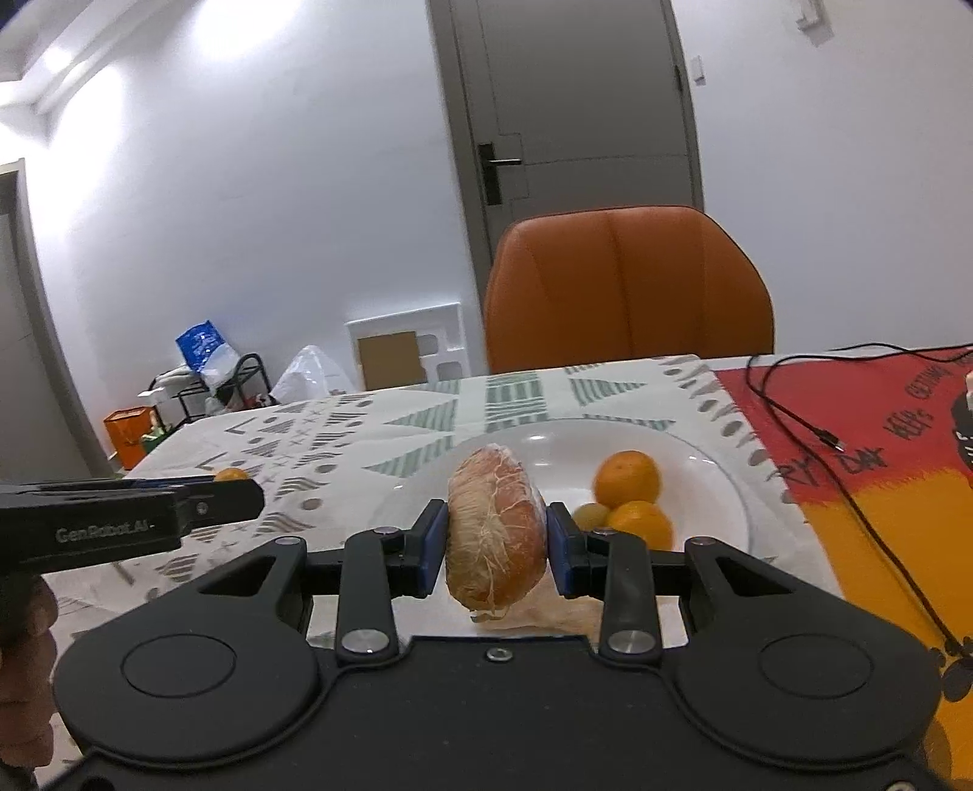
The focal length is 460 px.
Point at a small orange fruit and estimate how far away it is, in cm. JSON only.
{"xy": [626, 476], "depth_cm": 25.3}
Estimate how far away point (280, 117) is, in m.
1.370
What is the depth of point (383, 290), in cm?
168.1
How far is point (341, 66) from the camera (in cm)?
128.7
